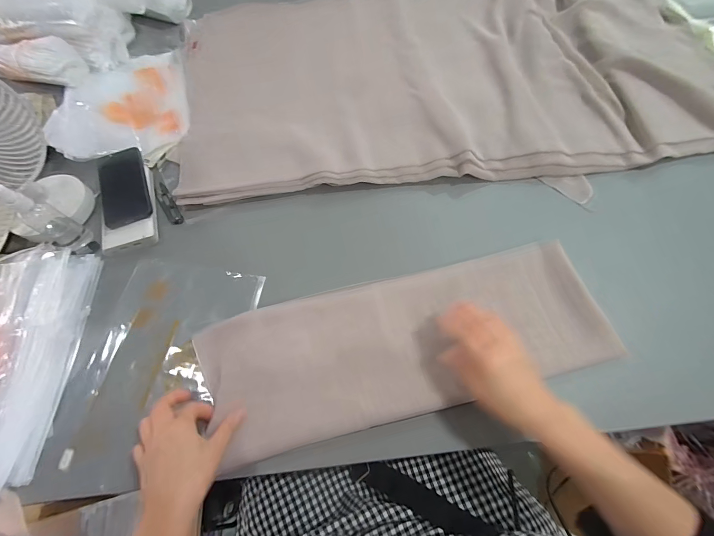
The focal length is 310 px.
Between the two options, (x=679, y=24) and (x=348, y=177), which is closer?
(x=348, y=177)

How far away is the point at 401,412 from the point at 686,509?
26.4 centimetres

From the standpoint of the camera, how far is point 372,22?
0.689m

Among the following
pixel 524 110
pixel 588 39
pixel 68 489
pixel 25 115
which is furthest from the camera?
pixel 588 39

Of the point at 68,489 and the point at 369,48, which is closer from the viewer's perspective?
the point at 68,489

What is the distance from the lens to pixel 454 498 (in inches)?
16.00

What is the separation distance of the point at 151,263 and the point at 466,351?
475mm

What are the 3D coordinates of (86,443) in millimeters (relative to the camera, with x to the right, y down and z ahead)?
(-347, 225, 398)

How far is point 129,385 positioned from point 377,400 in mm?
340

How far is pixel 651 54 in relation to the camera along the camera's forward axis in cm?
61.8

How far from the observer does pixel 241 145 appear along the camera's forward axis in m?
0.556

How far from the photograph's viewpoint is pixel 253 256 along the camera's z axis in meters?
0.491

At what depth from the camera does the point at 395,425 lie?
0.390 m

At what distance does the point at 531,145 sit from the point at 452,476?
0.533 meters

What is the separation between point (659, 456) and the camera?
607 mm

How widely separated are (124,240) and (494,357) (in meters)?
0.556

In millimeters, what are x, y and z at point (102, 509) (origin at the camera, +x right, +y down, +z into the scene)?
(-480, 454, 584)

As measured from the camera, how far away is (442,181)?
532 millimetres

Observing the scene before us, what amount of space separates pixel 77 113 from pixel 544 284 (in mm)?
875

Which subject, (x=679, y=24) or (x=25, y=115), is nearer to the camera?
(x=25, y=115)

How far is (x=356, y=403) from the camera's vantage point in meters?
0.402

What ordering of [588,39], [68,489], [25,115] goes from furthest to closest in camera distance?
[588,39] → [25,115] → [68,489]

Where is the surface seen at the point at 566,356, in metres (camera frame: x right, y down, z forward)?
(0.277, 0.117, 0.410)
